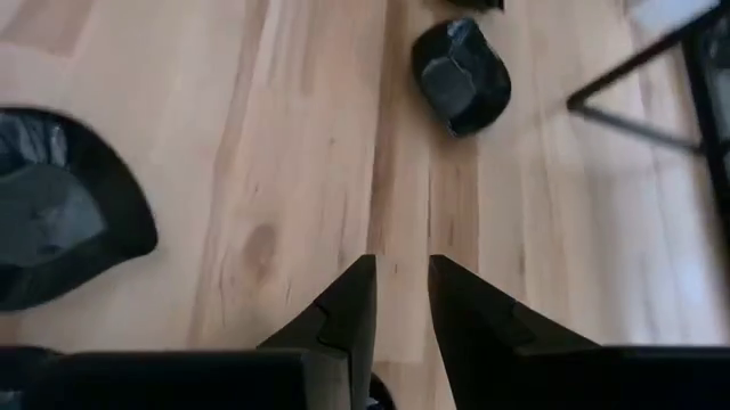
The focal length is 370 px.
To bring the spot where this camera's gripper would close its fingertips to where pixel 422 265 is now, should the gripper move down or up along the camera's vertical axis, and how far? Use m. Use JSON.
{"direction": "down", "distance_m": 0.023}

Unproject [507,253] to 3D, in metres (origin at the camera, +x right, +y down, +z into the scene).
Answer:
(0.103, 0.037, 0.282)

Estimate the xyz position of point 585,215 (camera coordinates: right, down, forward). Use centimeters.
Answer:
(18.8, 1.0, 32.5)

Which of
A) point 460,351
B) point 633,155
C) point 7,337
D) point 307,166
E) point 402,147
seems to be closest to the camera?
point 460,351

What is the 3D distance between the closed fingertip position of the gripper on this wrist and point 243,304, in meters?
0.130

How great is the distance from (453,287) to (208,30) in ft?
0.777

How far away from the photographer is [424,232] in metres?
0.259

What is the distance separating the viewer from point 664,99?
1.390ft

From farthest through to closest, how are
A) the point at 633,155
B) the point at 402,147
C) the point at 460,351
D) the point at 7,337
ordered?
1. the point at 633,155
2. the point at 402,147
3. the point at 7,337
4. the point at 460,351

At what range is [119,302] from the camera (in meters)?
0.182

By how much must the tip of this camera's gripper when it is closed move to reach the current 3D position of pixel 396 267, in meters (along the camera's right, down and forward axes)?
(0.005, 0.022, 0.135)

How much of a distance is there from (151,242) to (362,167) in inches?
5.24

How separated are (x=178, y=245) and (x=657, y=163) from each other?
452 mm

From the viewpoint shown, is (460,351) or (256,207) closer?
(460,351)

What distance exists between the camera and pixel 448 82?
27.4 cm

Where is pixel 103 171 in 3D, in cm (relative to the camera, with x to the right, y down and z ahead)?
(-13.0, -1.6, 17.7)

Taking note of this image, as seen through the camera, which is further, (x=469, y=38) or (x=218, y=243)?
(x=469, y=38)

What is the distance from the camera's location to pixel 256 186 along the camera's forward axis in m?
0.223

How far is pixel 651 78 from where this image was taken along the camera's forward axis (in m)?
0.426

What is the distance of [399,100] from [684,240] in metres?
0.330

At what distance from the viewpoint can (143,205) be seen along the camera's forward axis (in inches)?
6.96

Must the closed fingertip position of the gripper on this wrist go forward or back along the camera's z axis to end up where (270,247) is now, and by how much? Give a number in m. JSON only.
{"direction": "forward", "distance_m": 0.108}

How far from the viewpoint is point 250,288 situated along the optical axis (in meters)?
0.207

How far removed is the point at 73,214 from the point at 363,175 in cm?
16.0

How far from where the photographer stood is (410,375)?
22.9cm

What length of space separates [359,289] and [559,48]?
39.4 centimetres

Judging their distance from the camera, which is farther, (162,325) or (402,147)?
(402,147)
